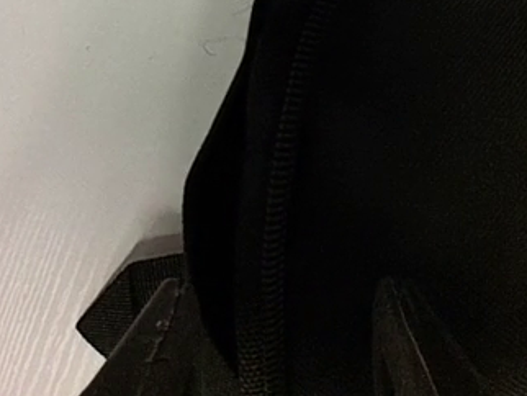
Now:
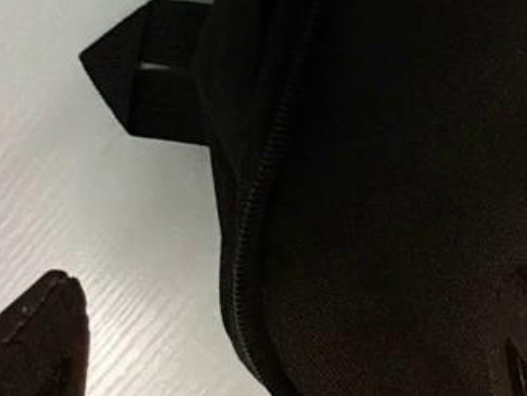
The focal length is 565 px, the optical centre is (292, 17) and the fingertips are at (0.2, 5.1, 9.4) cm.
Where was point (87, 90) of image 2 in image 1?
[94, 357]
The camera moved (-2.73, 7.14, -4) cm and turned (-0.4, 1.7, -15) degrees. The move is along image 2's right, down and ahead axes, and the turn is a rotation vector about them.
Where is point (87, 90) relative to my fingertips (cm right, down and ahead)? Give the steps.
Same point in image 1: (94, 357)
Lens distortion: too large to triangulate
Depth ≈ 21.2 cm
Right of the camera ≈ -8.1 cm
Down from the camera ≈ 2.9 cm
From the fingertips = (right, down, depth) - fingertips = (-8.1, 2.9, 21.2) - (0.2, 5.1, 9.4) = (-8.3, -2.2, 11.8) cm
Would closing now pinch that exact spot? no
